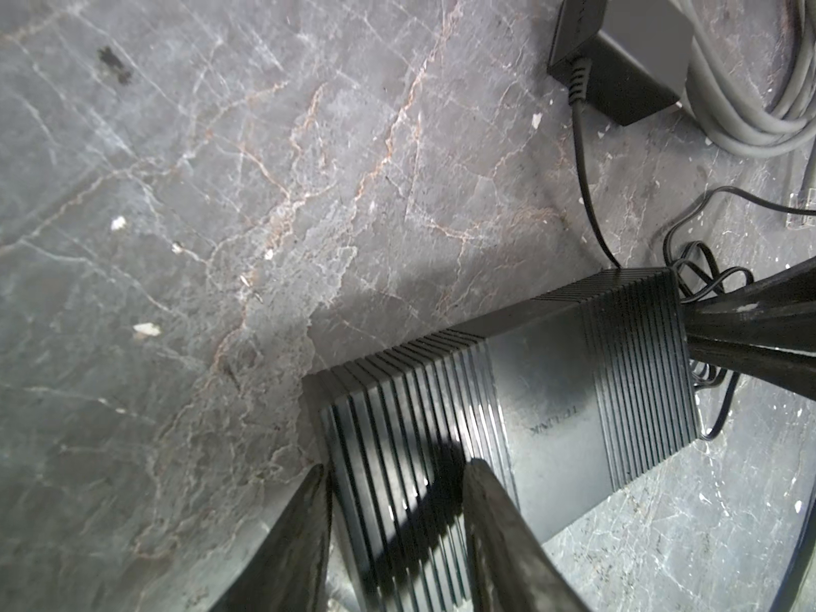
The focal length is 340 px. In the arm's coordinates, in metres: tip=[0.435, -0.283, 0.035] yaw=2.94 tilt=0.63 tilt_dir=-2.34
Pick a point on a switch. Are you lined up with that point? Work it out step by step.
Switch: at (547, 403)
Spot straight below the gripper: (396, 488)
Error right in the image ≈ 0.047 m
Error up in the image ≈ 0.019 m
Image right, in the arm's axes = (cos(yaw), sin(yaw)) = (cos(2.94), sin(2.94)) = (-0.980, 0.200)
Image up, in the arm's axes = (-sin(yaw), cos(yaw)) = (-0.200, -0.980)
Move = error right * image right + error up * image up = 0.047 * (-0.980, 0.200) + 0.019 * (-0.200, -0.980) = (-0.050, -0.009) m
New position = tip + move = (0.435, -0.283) + (-0.050, -0.009) = (0.385, -0.292) m
Distance to move = sqrt((-0.050)^2 + (-0.009)^2) = 0.051 m
Lined up (within 0.02 m)? 0.051 >= 0.02, so no
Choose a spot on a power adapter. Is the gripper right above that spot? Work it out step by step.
Power adapter: at (616, 69)
Spot straight below the gripper: (396, 488)
Error right in the image ≈ 0.090 m
Error up in the image ≈ 0.132 m
Image right, in the arm's axes = (cos(yaw), sin(yaw)) = (cos(2.94), sin(2.94)) = (-0.980, 0.200)
Image up, in the arm's axes = (-sin(yaw), cos(yaw)) = (-0.200, -0.980)
Move = error right * image right + error up * image up = 0.090 * (-0.980, 0.200) + 0.132 * (-0.200, -0.980) = (-0.115, -0.111) m
New position = tip + move = (0.435, -0.283) + (-0.115, -0.111) = (0.320, -0.394) m
Distance to move = sqrt((-0.115)^2 + (-0.111)^2) = 0.160 m
Lined up (within 0.02 m)? 0.160 >= 0.02, so no
